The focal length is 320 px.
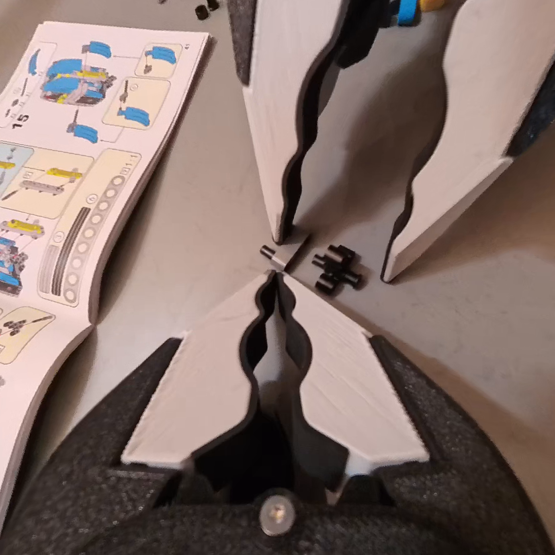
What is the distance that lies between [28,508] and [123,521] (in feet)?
0.057

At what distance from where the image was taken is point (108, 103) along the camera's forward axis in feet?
0.677

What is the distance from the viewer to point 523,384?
0.126 m

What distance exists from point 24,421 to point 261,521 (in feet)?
0.473

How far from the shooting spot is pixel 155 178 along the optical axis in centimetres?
18.8

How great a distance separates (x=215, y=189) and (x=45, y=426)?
0.146 metres

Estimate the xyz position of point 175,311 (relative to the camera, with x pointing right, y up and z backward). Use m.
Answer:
(-0.051, -0.018, -0.161)

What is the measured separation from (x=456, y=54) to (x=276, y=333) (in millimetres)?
113

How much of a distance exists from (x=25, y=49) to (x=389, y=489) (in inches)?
12.93

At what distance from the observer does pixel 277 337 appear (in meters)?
0.148

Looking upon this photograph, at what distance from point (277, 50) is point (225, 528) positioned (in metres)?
0.119

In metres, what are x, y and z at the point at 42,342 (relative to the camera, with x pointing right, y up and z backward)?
(-0.112, -0.032, -0.153)

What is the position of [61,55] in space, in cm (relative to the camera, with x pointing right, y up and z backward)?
(-14.1, 14.2, -22.8)

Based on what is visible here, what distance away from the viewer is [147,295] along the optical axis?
0.166 metres

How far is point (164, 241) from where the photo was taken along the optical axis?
17.5cm

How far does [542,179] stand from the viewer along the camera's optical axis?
0.152m

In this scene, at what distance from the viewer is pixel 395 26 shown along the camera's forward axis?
19.4cm

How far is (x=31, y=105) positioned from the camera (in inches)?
8.48
